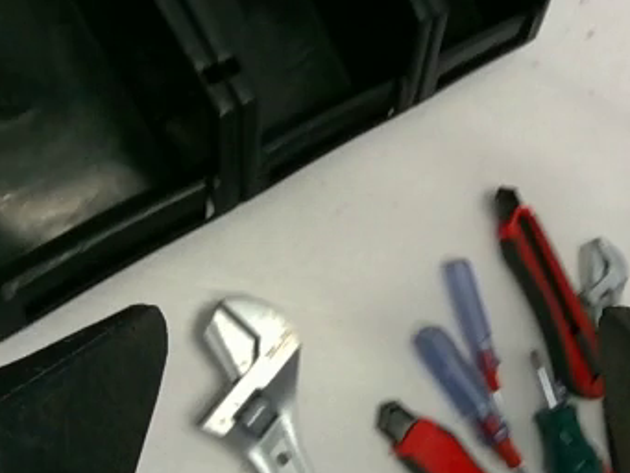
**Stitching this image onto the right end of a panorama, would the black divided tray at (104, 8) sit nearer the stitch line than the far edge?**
yes

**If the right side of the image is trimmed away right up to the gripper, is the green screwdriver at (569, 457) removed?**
yes

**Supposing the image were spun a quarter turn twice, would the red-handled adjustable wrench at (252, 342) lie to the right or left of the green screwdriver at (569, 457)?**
right

